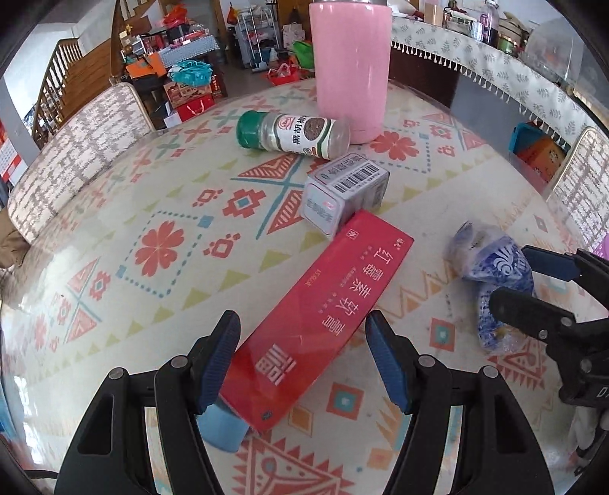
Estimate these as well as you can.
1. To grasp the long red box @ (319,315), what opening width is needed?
3.9 centimetres
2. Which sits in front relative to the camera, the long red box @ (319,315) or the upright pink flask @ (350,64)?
the long red box
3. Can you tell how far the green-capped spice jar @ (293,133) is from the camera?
18.0 centimetres
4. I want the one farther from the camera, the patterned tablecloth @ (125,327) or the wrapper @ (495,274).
the patterned tablecloth
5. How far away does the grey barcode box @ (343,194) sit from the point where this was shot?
13.4 centimetres
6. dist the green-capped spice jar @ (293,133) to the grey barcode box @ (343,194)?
8.7 centimetres
